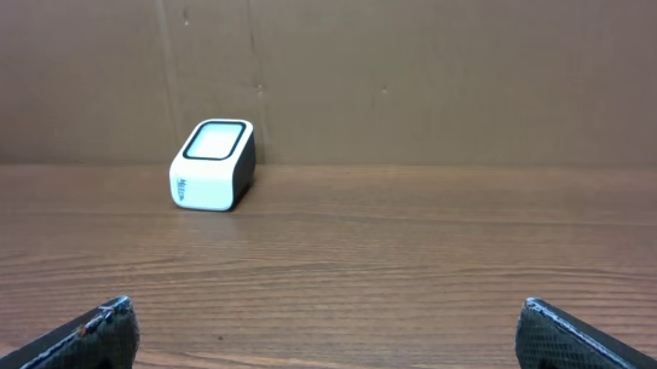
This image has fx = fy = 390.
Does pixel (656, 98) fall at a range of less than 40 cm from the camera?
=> Nope
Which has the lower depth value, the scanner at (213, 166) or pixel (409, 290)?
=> Pixel (409, 290)
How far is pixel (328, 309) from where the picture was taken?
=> About 35.4 cm
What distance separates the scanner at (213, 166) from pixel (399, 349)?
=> About 31.8 cm
